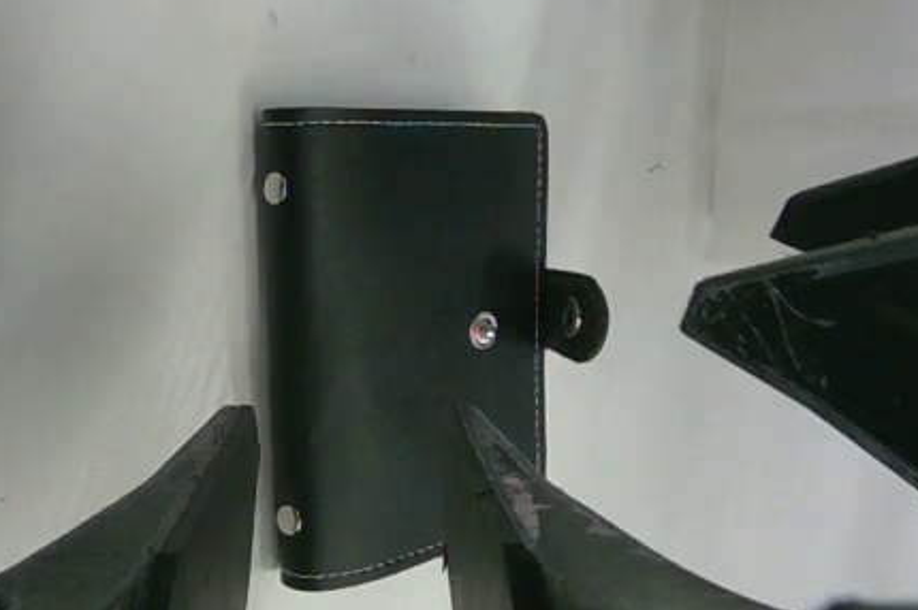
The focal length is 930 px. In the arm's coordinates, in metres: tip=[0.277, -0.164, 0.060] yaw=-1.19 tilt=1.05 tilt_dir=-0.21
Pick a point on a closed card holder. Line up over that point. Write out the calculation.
Closed card holder: pixel (404, 278)
Where the gripper would land: (162, 386)
Error right in the image ≈ 0.053 m
Error up in the image ≈ 0.021 m
Image right, in the arm's axes = (cos(yaw), sin(yaw)) = (cos(-1.19), sin(-1.19)) = (0.372, -0.928)
Image up, in the arm's axes = (-sin(yaw), cos(yaw)) = (0.928, 0.372)
Move = error right × image right + error up × image up = 0.053 × (0.372, -0.928) + 0.021 × (0.928, 0.372) = (0.039, -0.041) m
Goal = tip + move = (0.277, -0.164) + (0.039, -0.041) = (0.316, -0.205) m
Length of the move = √(0.039² + (-0.041)²) = 0.057 m
Lined up already (within 0.02 m)? 0.057 ≥ 0.02, so no
